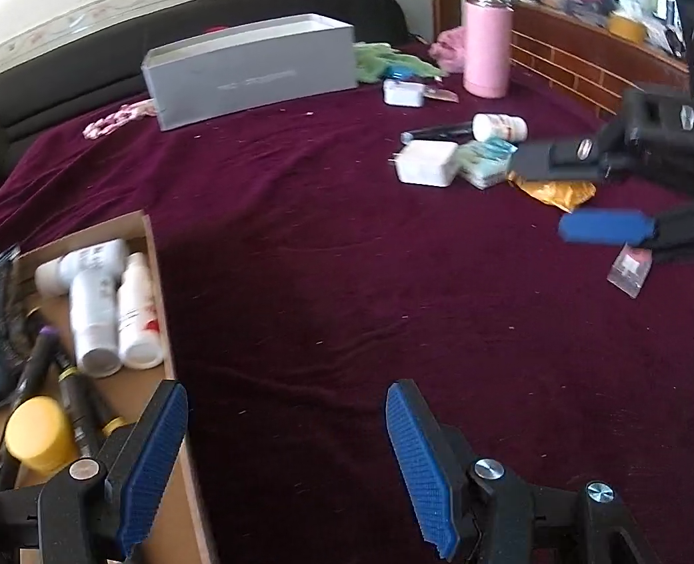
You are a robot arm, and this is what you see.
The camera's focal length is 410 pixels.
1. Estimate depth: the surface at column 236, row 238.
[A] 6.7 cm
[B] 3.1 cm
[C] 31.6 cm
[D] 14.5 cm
C
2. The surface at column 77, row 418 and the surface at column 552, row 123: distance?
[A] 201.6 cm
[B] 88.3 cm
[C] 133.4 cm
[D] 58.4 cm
D
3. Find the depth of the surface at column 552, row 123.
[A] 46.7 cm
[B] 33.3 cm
A
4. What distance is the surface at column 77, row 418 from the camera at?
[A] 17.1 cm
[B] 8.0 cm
A
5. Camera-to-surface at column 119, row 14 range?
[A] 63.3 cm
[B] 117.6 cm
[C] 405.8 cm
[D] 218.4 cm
B
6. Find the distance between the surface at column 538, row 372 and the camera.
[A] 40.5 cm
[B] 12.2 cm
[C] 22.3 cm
C
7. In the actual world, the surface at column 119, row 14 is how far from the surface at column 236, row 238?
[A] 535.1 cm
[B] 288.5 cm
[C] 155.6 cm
C
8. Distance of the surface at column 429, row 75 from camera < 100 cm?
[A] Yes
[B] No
A
